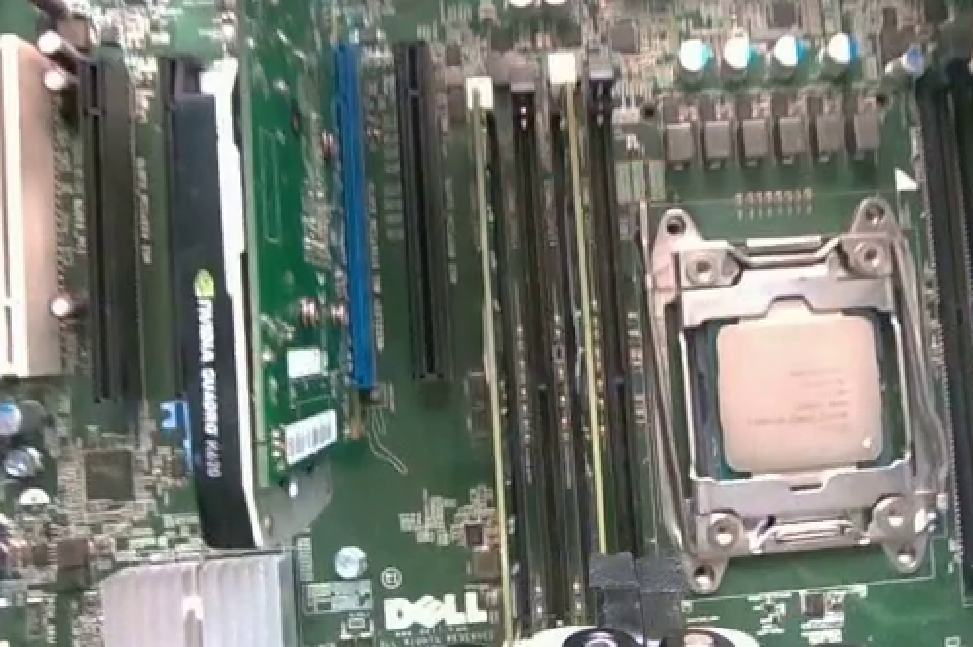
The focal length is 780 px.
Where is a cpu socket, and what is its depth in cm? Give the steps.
Pixel: (798, 425)
Opposite edges: (778, 239), (810, 547)
Size in pixels = √((810 − 778)² + (547 − 239)²) = 310 px
True size ≈ 8.3 cm
Distance from the camera = focal length × true size ÷ size in pixels = 780 × 8.3 ÷ 310 = 20.9 cm
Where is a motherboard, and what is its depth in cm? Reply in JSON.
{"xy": [617, 201], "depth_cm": 20.9}
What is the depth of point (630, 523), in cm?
20.6
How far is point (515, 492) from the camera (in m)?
0.203
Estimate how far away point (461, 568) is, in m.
0.205
